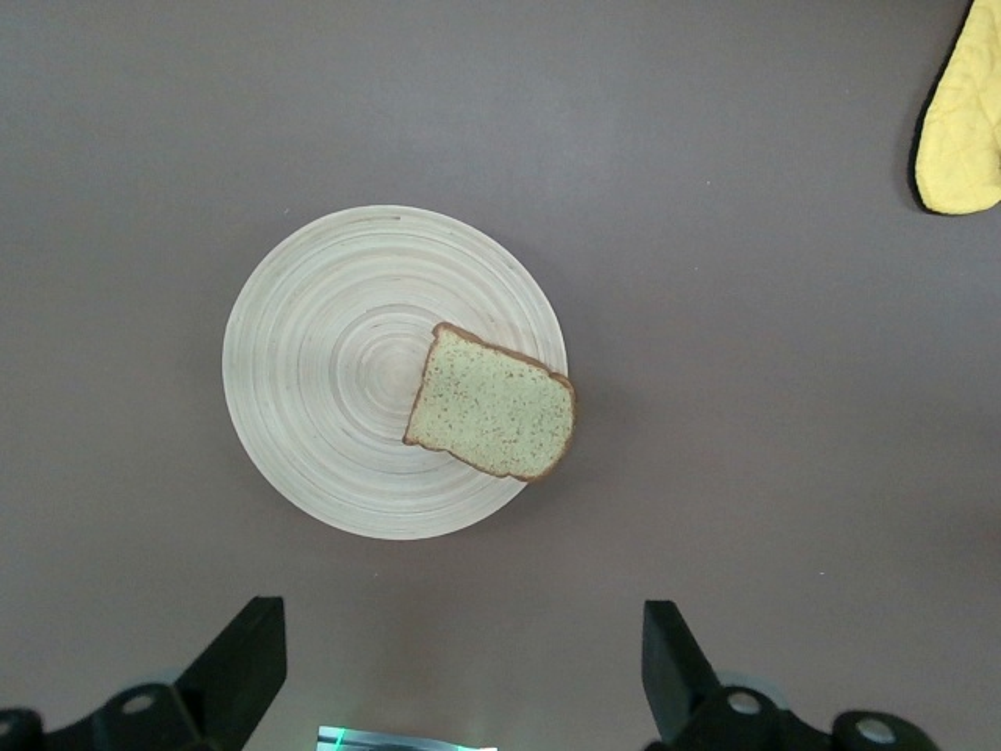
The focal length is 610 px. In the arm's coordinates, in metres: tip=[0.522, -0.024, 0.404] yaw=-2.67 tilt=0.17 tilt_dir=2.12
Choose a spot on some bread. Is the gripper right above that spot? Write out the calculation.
Bread: pixel (491, 407)
Spot straight below the gripper: (487, 344)
Offset right in the image ≈ 0.003 m
Offset up in the image ≈ -0.054 m
Image right, in the arm's axes = (cos(yaw), sin(yaw)) = (cos(-2.67), sin(-2.67)) = (-0.891, -0.454)
Image up, in the arm's axes = (-sin(yaw), cos(yaw)) = (0.454, -0.891)
Move = offset right × image right + offset up × image up = 0.003 × (-0.891, -0.454) + (-0.054) × (0.454, -0.891) = (-0.027, 0.047) m
Target = tip + move = (0.522, -0.024) + (-0.027, 0.047) = (0.495, 0.023) m
Distance to move = √((-0.027)² + 0.047²) = 0.054 m
Lined up (within 0.02 m)? 0.054 ≥ 0.02, so no
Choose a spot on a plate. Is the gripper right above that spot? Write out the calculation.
Plate: pixel (335, 316)
Spot straight below the gripper: (487, 344)
Offset right in the image ≈ -0.135 m
Offset up in the image ≈ 0.024 m
Image right, in the arm's axes = (cos(yaw), sin(yaw)) = (cos(-2.67), sin(-2.67)) = (-0.891, -0.454)
Image up, in the arm's axes = (-sin(yaw), cos(yaw)) = (0.454, -0.891)
Move = offset right × image right + offset up × image up = -0.135 × (-0.891, -0.454) + 0.024 × (0.454, -0.891) = (0.131, 0.040) m
Target = tip + move = (0.522, -0.024) + (0.131, 0.040) = (0.653, 0.016) m
Distance to move = √(0.131² + 0.040²) = 0.137 m
Lined up (within 0.02 m)? 0.137 ≥ 0.02, so no
